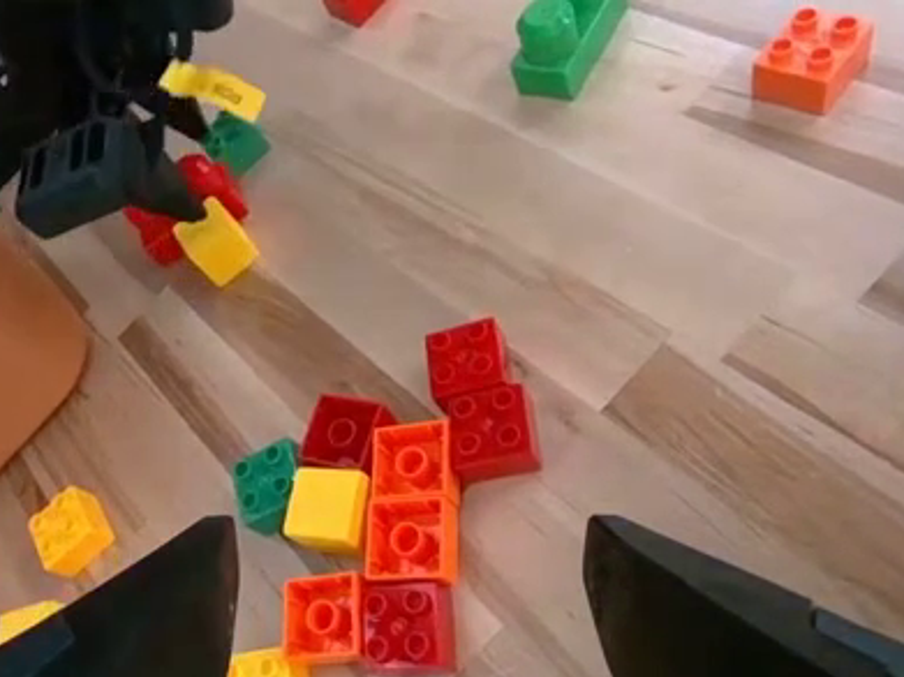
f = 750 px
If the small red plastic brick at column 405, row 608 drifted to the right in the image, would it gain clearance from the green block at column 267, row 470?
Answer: Yes.
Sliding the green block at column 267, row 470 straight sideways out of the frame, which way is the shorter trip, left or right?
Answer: Left.
